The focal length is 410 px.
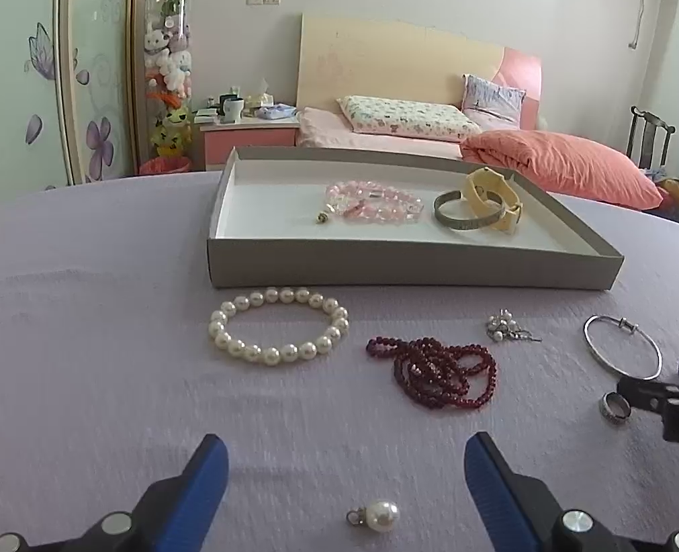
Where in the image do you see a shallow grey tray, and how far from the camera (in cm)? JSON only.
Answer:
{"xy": [410, 265], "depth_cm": 26.4}

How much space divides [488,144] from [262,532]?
1597mm

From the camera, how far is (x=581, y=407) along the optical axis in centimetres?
19.5

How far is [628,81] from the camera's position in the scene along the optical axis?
2335 millimetres

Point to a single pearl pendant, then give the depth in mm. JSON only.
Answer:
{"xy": [375, 515], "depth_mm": 133}

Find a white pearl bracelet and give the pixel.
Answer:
[281, 334]

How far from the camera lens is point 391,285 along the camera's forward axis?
274 mm

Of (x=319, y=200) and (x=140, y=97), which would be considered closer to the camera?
(x=319, y=200)

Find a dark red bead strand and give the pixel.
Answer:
(437,371)

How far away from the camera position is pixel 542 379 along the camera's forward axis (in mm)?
213

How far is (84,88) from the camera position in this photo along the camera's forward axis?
124.5 cm

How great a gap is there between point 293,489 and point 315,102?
2193 millimetres

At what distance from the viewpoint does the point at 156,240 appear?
30.2 cm

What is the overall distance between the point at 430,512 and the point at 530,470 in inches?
2.22

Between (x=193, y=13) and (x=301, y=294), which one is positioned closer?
(x=301, y=294)

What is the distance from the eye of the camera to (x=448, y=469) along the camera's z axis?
0.160 metres

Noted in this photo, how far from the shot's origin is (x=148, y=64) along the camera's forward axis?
1.668 meters

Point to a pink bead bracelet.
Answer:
(377, 201)

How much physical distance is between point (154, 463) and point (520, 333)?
22.3 centimetres

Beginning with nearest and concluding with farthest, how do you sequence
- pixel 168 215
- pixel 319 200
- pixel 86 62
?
1. pixel 168 215
2. pixel 319 200
3. pixel 86 62

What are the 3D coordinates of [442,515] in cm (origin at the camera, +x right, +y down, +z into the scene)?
(4.2, 9.5, 14.1)

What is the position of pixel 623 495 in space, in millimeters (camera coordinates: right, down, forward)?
(143, 103, 147)

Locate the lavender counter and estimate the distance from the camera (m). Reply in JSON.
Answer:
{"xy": [14, 411], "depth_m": 0.156}
